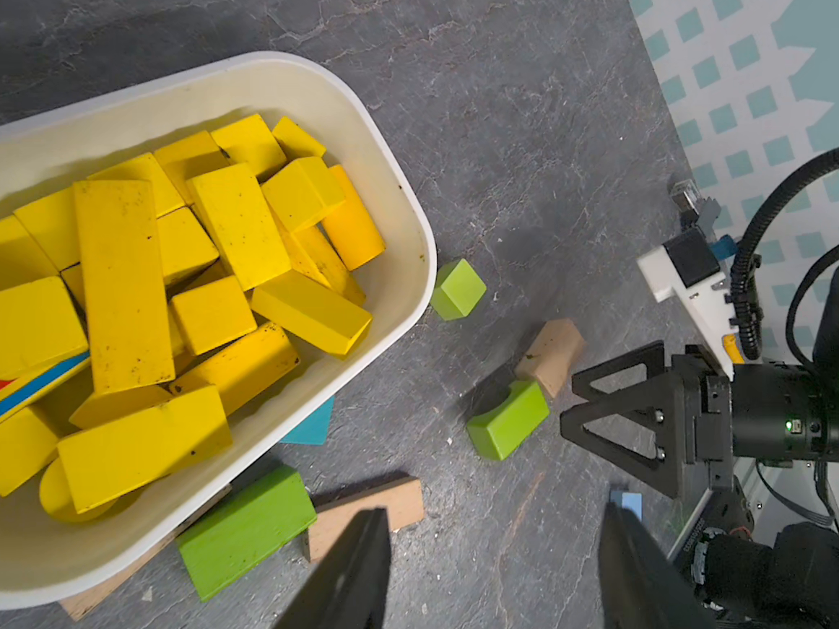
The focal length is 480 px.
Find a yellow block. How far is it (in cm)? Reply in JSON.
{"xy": [120, 253], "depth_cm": 22.4}
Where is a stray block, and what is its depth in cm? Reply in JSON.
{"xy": [506, 425], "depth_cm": 35.2}
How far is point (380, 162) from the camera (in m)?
0.296
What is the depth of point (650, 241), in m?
0.552
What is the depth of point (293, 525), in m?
0.260
